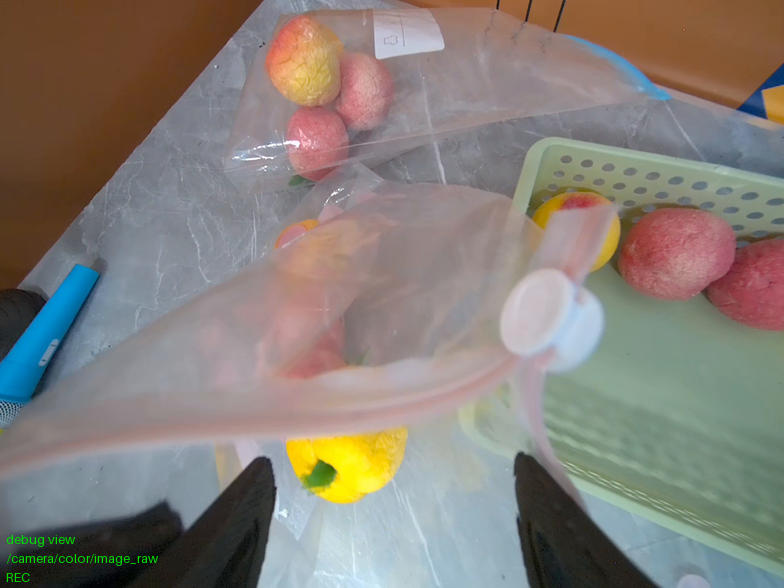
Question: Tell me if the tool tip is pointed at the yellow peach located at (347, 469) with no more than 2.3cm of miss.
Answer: No

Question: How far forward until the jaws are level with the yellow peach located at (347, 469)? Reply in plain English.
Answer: The yellow peach located at (347, 469) is 3.9cm ahead.

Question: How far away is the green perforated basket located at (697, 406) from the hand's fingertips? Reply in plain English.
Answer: The fingertips are 27.7cm from the green perforated basket located at (697, 406).

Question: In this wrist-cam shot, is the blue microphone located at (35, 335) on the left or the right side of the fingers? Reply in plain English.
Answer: The answer is left.

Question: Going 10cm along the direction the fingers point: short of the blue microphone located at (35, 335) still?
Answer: Yes

